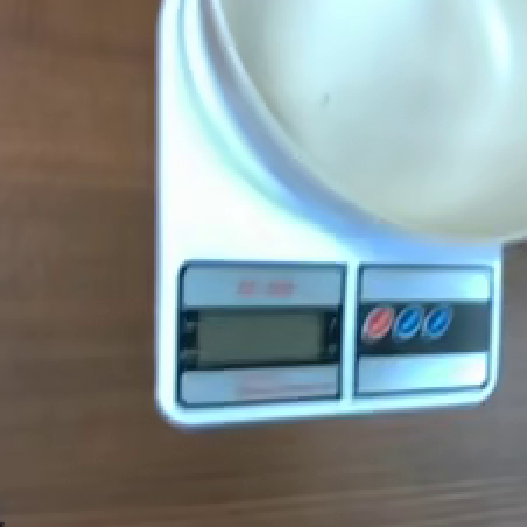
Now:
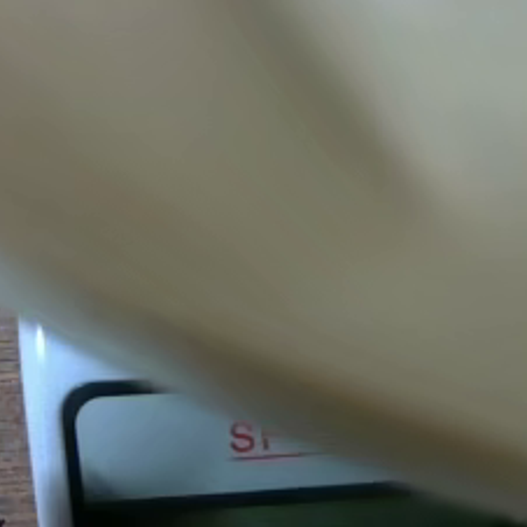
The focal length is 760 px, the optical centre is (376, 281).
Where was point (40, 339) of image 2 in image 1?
[170, 245]
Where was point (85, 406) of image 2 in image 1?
[187, 271]
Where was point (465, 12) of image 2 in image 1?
[332, 150]
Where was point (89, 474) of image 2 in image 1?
[185, 298]
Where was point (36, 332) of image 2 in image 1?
[167, 242]
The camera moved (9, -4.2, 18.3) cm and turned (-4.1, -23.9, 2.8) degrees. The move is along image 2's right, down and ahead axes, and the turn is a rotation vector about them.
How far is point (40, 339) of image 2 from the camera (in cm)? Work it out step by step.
Match in image 1: (170, 245)
Lens distortion: small
Without the rotation = (170, 245) rotated by (4.1, 23.9, -2.8) degrees = (490, 193)
Parallax in x = 490 - 40 = 450 px
Pixels from centre = 490 - 376 = 114 px
Depth = (focal length * move right - pixels from centre * move ahead) / parallax = (760 * 9 - 114 * 18.3) / 450 = (6840 - 2086.2) / 450 = 4753.8 / 450 = 10.6 cm
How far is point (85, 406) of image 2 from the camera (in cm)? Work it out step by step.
Match in image 1: (187, 271)
Lens distortion: small
Without the rotation = (187, 271) rotated by (4.1, 23.9, -2.8) degrees = (507, 218)
Parallax in x = 507 - 85 = 422 px
Pixels from centre = 507 - 376 = 131 px
Depth = (focal length * move right - pixels from centre * move ahead) / parallax = (760 * 9 - 131 * 18.3) / 422 = (6840 - 2397.3) / 422 = 4442.7 / 422 = 10.5 cm
